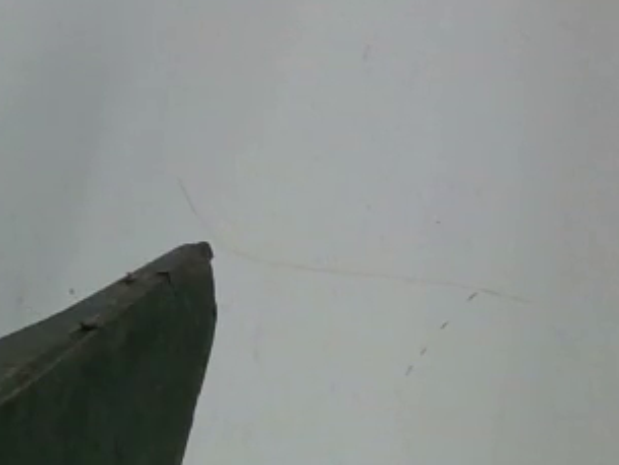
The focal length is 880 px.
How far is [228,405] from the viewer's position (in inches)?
14.51

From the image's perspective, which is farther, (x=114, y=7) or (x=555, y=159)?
(x=555, y=159)

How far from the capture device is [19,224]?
37.1 cm

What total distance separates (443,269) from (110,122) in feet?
0.520

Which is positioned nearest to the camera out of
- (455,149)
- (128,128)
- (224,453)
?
(224,453)

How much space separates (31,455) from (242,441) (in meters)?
0.275

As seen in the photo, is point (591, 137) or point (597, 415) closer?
point (597, 415)

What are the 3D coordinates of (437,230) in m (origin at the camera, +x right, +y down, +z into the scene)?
(0.060, -0.001, 0.407)

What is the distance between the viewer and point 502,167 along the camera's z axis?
1.391 ft

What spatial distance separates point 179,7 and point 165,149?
7.0 cm

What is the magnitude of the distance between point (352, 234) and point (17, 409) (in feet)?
1.012

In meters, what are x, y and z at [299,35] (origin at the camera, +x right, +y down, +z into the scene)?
(-0.004, -0.094, 0.419)

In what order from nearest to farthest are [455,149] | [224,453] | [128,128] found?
[224,453] → [128,128] → [455,149]

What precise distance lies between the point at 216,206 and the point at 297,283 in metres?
0.048

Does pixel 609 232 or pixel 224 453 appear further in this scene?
pixel 609 232

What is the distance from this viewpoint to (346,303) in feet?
1.278

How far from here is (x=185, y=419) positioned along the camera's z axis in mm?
143

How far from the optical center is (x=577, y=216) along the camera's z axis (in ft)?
1.398

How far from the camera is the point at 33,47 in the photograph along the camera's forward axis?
0.390 m

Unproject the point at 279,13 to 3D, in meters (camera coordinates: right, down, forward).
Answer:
(-0.014, -0.105, 0.420)

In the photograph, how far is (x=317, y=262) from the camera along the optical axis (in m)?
0.392

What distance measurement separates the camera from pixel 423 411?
1.260ft

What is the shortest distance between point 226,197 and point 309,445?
10.9 cm
